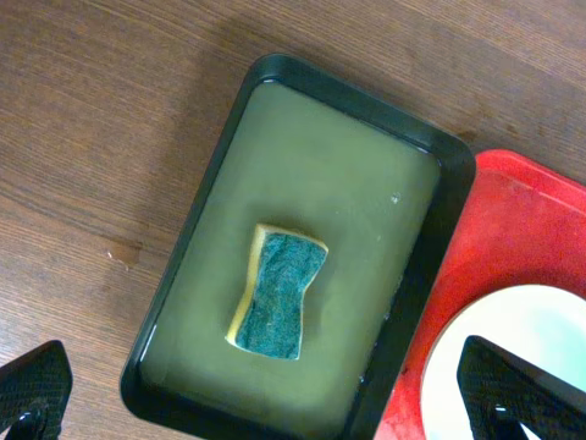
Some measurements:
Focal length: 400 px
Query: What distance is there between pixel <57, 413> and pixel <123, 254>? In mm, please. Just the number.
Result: 222
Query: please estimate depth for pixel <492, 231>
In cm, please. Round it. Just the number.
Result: 36
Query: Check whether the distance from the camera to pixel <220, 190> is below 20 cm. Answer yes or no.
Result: No.
